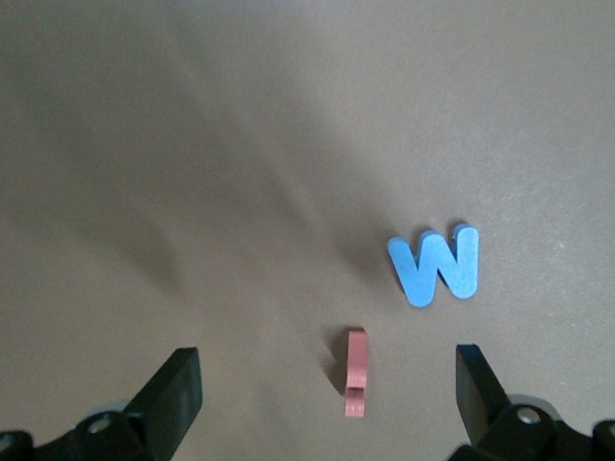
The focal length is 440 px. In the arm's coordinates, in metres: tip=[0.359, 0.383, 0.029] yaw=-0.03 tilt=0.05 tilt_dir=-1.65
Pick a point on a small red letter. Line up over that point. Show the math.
Small red letter: pixel (355, 372)
Where the gripper would land: (333, 311)
Error right in the picture ~ 0.011 m
Error up in the picture ~ -0.023 m
Picture right, in the arm's axes = (cos(yaw), sin(yaw)) = (cos(-0.03), sin(-0.03)) = (1.000, -0.030)
Picture up, in the arm's axes = (-sin(yaw), cos(yaw)) = (0.030, 1.000)
Move = error right * picture right + error up * picture up = 0.011 * (1.000, -0.030) + (-0.023) * (0.030, 1.000) = (0.010, -0.023) m
New position = tip + move = (0.359, 0.383) + (0.010, -0.023) = (0.369, 0.360) m
Length of the move = sqrt(0.010**2 + (-0.023)**2) = 0.025 m
Already lined up (within 0.02 m)? 0.025 >= 0.02, so no
